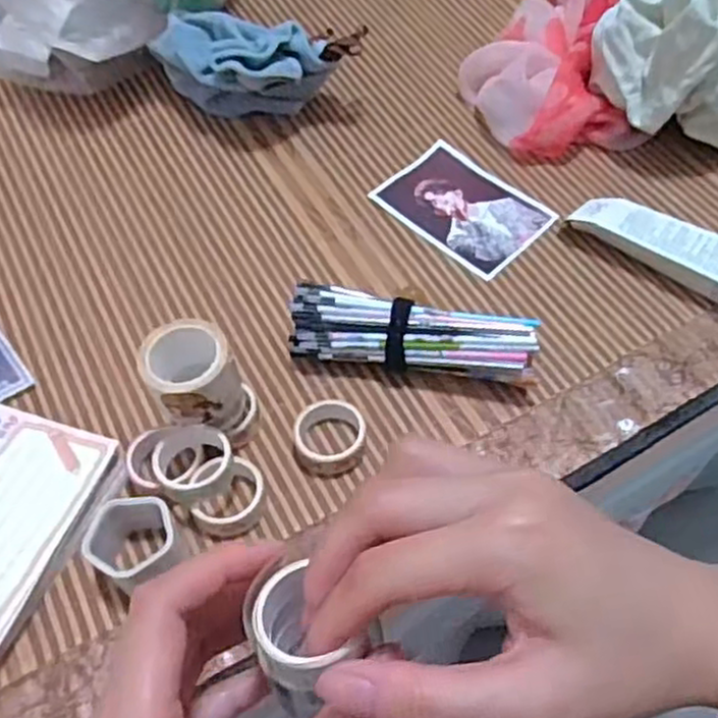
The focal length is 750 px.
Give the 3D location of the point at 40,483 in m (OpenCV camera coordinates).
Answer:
(-0.154, 0.061, 0.384)

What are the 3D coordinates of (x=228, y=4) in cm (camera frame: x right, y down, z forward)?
(-10.5, -29.4, 64.4)

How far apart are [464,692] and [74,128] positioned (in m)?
0.50

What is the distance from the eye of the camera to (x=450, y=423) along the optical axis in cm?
40.7

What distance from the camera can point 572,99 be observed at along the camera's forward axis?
515 millimetres

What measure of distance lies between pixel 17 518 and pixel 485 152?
1.227ft

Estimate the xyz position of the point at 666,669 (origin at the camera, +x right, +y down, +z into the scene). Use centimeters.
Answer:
(9.0, 9.1, 20.8)

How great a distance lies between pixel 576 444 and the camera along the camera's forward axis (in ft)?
1.29

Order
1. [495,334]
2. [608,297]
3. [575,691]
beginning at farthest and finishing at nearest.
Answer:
[608,297] > [495,334] > [575,691]

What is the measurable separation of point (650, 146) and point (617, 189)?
4.8cm

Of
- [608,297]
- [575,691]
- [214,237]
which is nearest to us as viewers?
[575,691]

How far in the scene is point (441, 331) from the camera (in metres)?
0.40

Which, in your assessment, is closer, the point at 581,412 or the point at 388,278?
the point at 581,412

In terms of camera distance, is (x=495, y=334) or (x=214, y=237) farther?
(x=214, y=237)

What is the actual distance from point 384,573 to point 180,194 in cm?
38.0

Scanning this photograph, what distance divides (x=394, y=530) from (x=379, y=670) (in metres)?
0.04

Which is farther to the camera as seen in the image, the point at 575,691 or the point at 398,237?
the point at 398,237

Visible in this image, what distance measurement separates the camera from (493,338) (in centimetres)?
39.8

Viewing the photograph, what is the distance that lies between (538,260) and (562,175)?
92 millimetres

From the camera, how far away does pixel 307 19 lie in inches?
25.57

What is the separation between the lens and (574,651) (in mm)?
203

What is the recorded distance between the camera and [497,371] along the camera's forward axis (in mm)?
401

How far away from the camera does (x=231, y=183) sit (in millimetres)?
527
